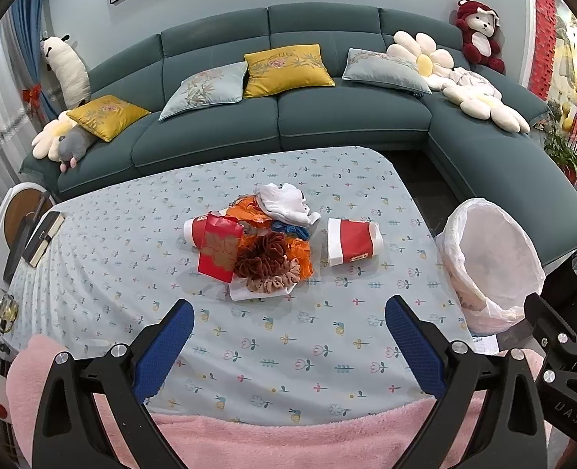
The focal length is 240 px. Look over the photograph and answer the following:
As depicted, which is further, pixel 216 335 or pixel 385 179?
pixel 385 179

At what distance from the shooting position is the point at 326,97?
904mm

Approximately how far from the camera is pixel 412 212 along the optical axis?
1.385 ft

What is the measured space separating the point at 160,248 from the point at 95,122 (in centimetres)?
113.3

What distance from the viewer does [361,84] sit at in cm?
96.4

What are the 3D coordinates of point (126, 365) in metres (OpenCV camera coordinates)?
(-0.058, 0.048, 0.062)

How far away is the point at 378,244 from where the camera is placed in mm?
342

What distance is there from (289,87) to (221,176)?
2.341ft

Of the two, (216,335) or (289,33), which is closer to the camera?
(216,335)

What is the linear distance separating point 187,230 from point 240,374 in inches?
10.28

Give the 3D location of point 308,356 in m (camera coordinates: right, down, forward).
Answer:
(0.026, 0.161, 0.287)

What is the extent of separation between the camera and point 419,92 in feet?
2.851

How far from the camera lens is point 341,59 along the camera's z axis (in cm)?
110.0

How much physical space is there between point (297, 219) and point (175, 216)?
0.286 m

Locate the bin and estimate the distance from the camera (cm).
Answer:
[488, 264], 43.5 cm

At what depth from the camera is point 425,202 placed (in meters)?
1.035

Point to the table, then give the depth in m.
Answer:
(131, 249), 0.433 m

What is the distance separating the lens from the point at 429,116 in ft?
2.822

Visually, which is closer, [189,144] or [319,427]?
[319,427]
